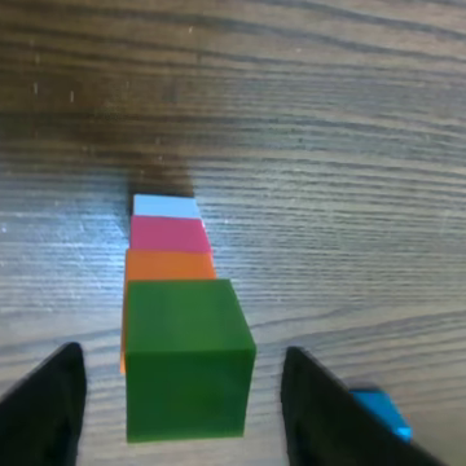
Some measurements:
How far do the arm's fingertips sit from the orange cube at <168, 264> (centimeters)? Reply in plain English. The Euclidean distance from the gripper fingertips to the orange cube at <168, 264> is 3.1 centimetres.
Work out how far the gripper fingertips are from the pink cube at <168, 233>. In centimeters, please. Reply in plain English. The gap from the gripper tips to the pink cube at <168, 233> is around 5.2 centimetres.
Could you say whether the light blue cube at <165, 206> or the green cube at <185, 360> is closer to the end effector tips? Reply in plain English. Checking the light blue cube at <165, 206> against the green cube at <185, 360>, the one nearer my gripper is the green cube.
